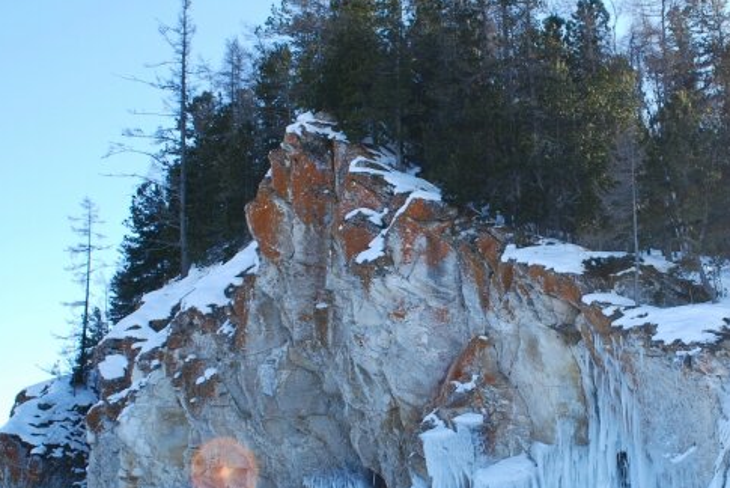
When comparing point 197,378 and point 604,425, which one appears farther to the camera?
point 197,378

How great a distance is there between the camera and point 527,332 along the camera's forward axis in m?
19.5

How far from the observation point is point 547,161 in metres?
22.9

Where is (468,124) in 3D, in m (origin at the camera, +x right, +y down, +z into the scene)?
(2.63, -3.00, 24.54)

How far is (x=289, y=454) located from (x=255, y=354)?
2.79 meters

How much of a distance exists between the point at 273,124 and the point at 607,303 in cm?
1844

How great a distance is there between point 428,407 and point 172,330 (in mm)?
9501

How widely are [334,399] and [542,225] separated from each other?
280 inches

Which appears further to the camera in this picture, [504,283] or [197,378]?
[197,378]

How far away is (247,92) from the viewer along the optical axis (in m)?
37.0

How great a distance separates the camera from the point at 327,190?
24.7 meters

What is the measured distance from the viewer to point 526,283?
1964 centimetres

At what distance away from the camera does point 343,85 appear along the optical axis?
26777mm

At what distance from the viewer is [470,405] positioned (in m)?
19.9

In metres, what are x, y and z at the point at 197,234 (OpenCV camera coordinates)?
(-5.93, -0.29, 36.52)

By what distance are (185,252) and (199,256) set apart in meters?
3.48

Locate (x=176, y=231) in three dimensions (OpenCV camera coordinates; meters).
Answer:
(-6.89, -0.41, 37.77)

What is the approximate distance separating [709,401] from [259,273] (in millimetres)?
13198

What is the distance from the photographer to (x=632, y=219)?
21.3 m

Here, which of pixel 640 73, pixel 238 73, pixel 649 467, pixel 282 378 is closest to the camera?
pixel 649 467

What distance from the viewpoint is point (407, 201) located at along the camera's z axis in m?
22.5

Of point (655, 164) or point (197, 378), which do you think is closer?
point (655, 164)

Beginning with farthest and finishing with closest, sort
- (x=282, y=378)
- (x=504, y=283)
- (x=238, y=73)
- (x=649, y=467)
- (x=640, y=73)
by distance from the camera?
(x=238, y=73)
(x=640, y=73)
(x=282, y=378)
(x=504, y=283)
(x=649, y=467)
